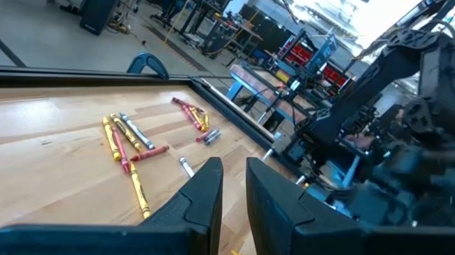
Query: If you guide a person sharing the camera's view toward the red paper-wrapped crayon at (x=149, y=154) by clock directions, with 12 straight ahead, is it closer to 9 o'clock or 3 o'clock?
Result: 9 o'clock
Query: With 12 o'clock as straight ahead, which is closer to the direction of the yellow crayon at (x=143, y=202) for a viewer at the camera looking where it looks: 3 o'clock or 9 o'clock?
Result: 9 o'clock
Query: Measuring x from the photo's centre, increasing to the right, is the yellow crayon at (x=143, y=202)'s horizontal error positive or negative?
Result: negative
